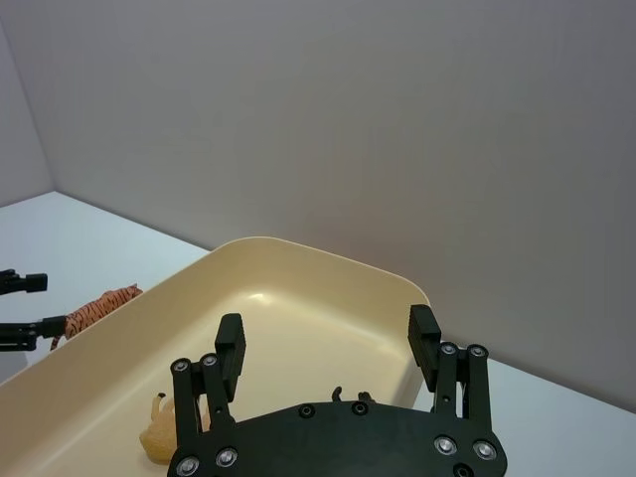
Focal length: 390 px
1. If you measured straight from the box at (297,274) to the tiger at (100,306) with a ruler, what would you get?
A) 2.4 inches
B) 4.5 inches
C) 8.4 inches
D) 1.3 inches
C) 8.4 inches
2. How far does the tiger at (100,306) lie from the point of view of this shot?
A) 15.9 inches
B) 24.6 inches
A) 15.9 inches
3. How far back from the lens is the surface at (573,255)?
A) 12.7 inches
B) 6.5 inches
A) 12.7 inches
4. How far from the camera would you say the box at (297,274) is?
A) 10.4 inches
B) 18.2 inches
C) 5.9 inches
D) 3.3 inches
B) 18.2 inches
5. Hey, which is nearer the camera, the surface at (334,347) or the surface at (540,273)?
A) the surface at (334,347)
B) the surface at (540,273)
B) the surface at (540,273)
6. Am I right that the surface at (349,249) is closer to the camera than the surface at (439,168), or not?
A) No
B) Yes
A) No
